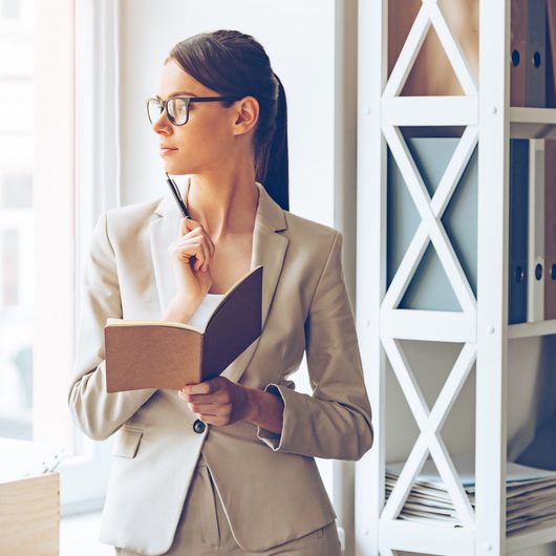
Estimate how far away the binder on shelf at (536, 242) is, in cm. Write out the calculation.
Endpoints: (536, 139), (536, 321)
Real span ~ 36.9 cm
Span in pixels = 321 - 139 = 182 px
Focal length ~ 1760 px
Distance = focal length * real span / span in pixels = 1760 * 36.9 / 182 = 356.8 cm
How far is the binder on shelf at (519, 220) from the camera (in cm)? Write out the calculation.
Endpoints: (519, 139), (517, 323)
Real span ~ 37.0 cm
Span in pixels = sqrt((519 - 517)**2 + (323 - 139)**2) = 184 px
Distance = focal length * real span / span in pixels = 1760 * 37.0 / 184 = 353.9 cm
